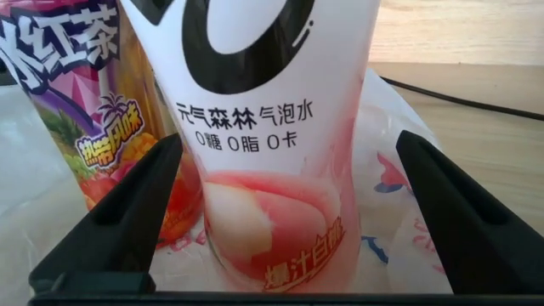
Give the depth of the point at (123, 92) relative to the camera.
12.4 cm
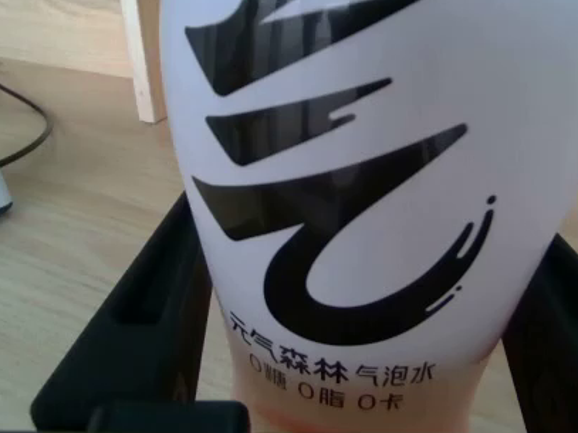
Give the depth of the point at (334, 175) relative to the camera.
6.1 cm
